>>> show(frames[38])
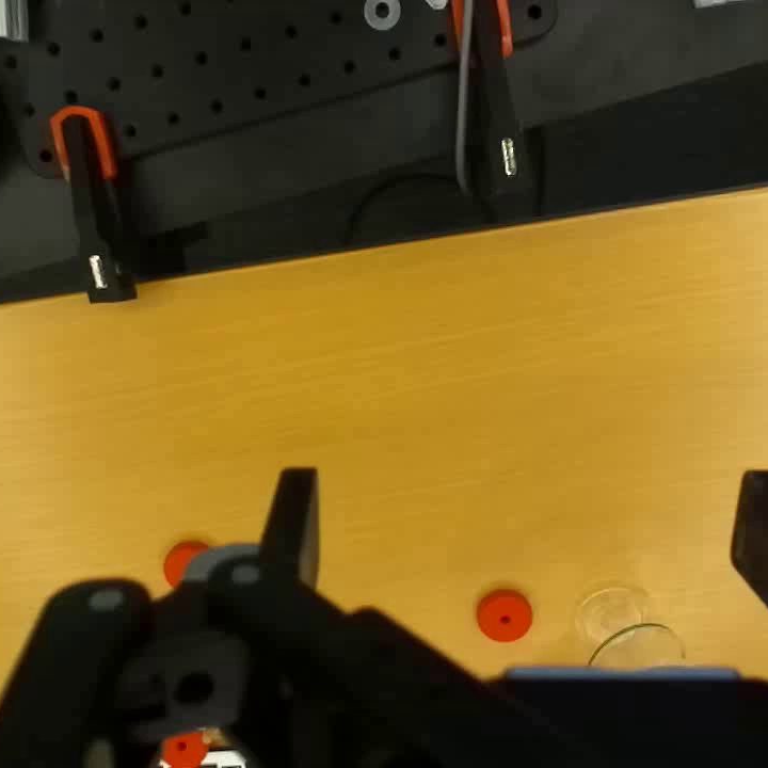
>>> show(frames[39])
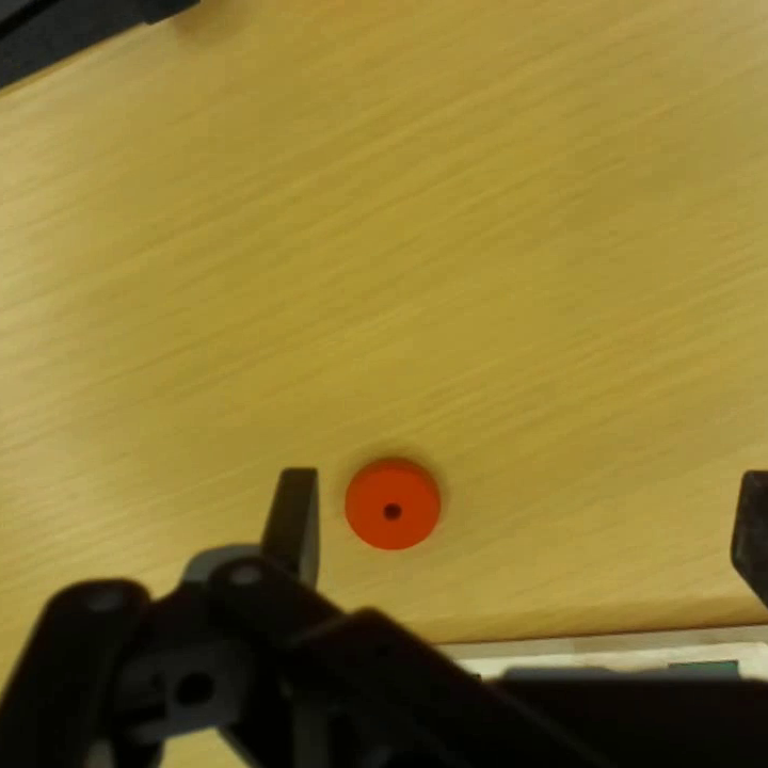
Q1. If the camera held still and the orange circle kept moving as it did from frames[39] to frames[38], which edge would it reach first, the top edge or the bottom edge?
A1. The bottom edge.

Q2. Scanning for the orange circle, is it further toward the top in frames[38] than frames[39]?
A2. No.

